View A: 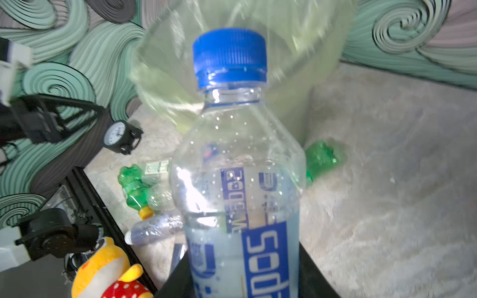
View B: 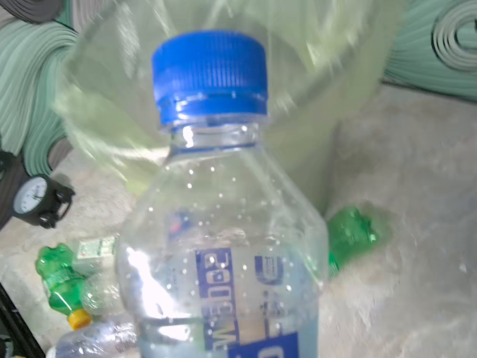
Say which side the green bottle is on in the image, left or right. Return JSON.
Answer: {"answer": "left"}
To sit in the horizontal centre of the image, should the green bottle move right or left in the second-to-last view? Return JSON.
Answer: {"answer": "right"}
